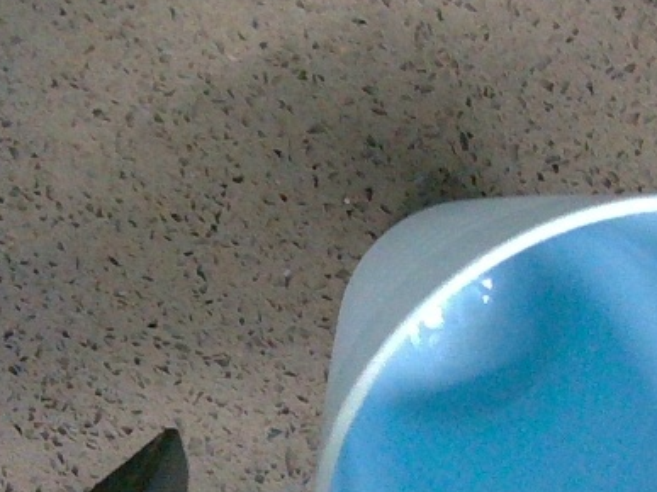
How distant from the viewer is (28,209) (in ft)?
0.56

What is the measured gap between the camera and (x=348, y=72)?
167mm

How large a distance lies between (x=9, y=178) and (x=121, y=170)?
28 millimetres

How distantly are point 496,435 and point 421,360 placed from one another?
25 mm

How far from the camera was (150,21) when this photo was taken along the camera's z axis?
171mm

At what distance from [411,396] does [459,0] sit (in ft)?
0.31

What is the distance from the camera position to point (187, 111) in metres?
0.17

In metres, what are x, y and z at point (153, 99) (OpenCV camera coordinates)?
(-0.042, -0.035, 0.170)

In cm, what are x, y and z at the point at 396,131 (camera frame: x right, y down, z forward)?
(1.6, -2.7, 16.6)

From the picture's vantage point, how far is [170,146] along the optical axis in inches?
6.67

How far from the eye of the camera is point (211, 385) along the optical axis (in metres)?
0.17

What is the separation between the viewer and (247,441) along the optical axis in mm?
166

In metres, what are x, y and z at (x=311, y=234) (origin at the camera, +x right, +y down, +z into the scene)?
(-0.004, -0.002, 0.166)

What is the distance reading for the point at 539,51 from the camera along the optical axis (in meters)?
0.16

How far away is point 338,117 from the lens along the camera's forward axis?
16.7 centimetres

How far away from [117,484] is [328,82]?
111 mm

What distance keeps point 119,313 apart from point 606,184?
123 mm

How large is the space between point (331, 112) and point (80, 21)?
6.5cm
